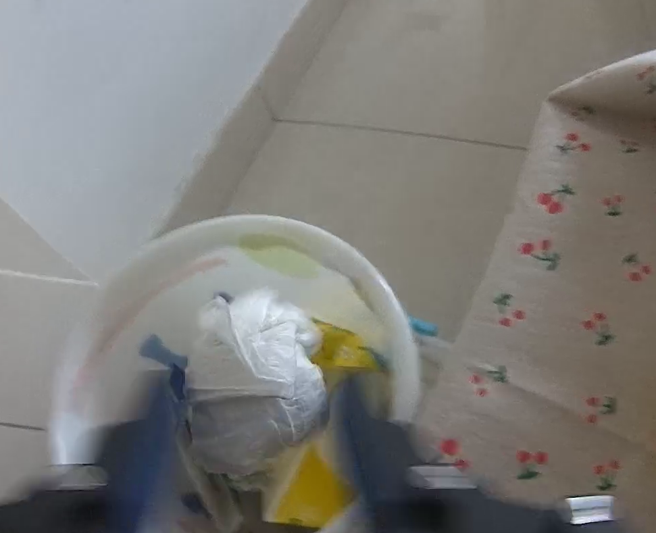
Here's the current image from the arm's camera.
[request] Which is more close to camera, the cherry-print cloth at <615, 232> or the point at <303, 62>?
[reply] the cherry-print cloth at <615, 232>
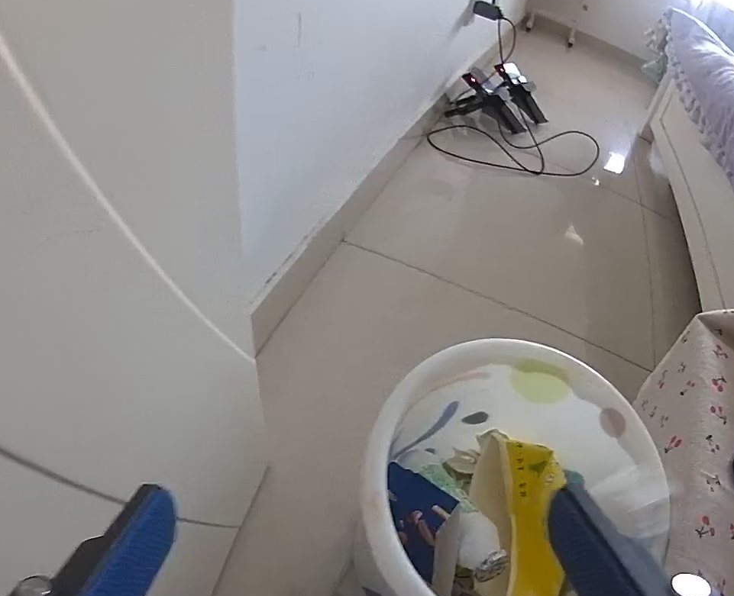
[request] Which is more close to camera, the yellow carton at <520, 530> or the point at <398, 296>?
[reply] the yellow carton at <520, 530>
